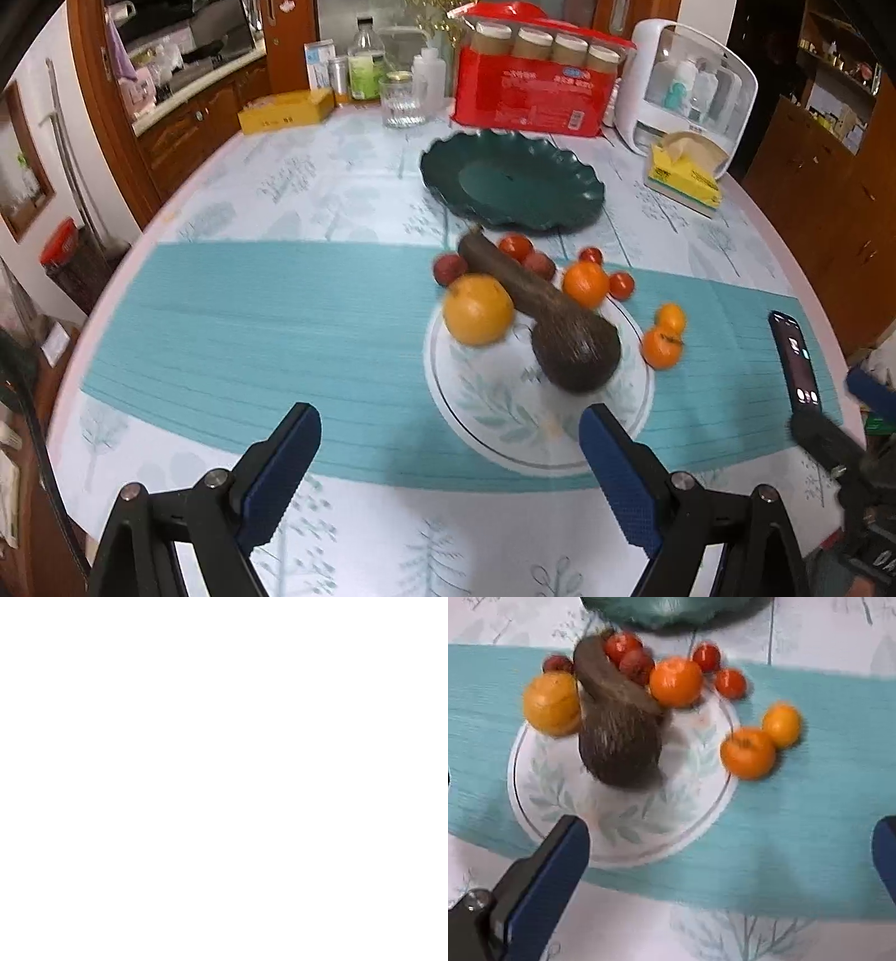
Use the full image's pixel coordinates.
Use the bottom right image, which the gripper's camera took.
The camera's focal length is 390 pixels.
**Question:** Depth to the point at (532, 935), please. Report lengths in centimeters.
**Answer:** 8 cm.

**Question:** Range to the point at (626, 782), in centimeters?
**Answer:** 27 cm.

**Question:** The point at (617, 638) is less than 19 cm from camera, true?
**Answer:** No.

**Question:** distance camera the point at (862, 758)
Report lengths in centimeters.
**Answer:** 28 cm.

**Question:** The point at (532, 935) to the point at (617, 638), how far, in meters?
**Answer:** 0.32 m.

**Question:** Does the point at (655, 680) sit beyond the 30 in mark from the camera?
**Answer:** No.

